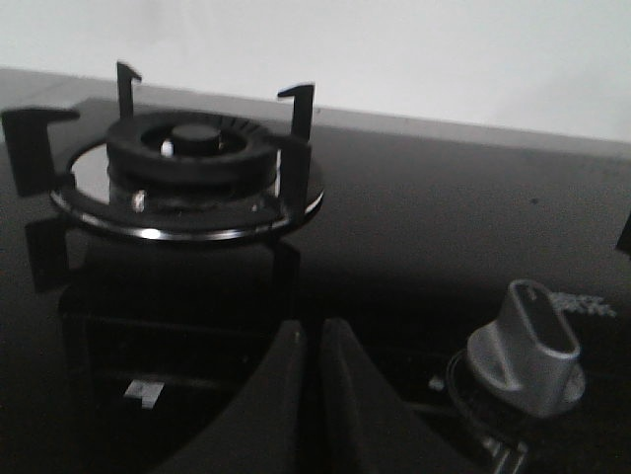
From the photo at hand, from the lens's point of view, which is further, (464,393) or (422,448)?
(464,393)

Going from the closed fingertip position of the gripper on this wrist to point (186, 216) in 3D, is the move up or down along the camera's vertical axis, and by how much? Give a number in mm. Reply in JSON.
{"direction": "up", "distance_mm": 33}

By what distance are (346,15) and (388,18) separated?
0.047 metres

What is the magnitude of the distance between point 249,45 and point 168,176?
0.323 metres

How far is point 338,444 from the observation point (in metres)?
0.081

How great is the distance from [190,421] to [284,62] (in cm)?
47.1

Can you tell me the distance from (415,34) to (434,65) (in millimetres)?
43

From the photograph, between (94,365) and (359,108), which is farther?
(359,108)

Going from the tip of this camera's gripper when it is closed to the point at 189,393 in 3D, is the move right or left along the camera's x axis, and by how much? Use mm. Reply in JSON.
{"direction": "left", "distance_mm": 47}

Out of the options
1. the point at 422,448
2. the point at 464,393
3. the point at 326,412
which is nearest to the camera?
the point at 422,448

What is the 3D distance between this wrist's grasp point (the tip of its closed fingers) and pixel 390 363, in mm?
95

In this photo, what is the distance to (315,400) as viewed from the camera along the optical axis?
0.182 metres

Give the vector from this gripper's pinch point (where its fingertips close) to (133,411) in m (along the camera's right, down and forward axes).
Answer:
(-0.064, 0.035, 0.056)

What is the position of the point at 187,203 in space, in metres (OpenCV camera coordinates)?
(-0.077, -0.008, 0.291)

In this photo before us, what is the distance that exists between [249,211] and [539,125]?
0.452 meters

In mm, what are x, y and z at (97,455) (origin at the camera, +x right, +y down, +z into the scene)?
(-70, 76, 156)

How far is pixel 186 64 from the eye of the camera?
1.883ft

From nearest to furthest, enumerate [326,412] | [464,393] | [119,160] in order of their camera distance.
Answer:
[326,412] < [464,393] < [119,160]

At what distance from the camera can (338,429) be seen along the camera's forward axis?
81 mm

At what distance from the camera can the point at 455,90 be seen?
22.93 inches

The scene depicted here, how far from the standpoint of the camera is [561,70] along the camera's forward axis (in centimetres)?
56.4

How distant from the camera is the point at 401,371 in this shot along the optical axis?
0.199 m

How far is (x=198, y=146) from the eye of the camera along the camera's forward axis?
1.046 ft

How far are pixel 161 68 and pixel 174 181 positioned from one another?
13.54 inches

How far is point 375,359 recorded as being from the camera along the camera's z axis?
0.203 m

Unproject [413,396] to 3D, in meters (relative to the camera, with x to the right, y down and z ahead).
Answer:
(0.037, 0.069, 0.187)

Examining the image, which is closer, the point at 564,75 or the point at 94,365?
the point at 94,365
